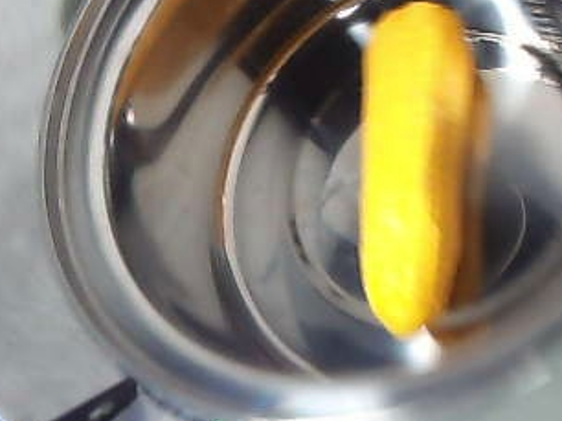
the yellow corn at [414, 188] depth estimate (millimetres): 292
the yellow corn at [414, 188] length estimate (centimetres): 13.1
